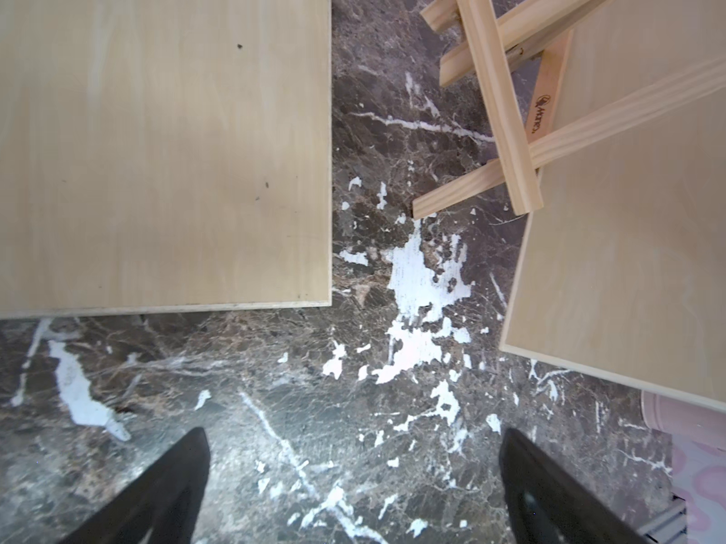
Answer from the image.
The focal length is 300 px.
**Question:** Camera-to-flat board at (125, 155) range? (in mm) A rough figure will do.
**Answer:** roughly 142 millimeters

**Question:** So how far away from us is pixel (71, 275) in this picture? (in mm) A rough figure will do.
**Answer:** roughly 130 millimeters

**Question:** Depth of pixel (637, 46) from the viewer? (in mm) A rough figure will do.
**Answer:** roughly 266 millimeters

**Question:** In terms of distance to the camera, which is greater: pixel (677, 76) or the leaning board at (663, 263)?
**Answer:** the leaning board at (663, 263)

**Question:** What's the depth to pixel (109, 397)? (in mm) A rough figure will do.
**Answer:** roughly 141 millimeters

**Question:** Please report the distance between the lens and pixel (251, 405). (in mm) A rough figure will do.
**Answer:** roughly 176 millimeters

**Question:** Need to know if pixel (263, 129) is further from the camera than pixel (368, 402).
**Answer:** no

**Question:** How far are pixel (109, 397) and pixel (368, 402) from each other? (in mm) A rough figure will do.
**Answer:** roughly 150 millimeters

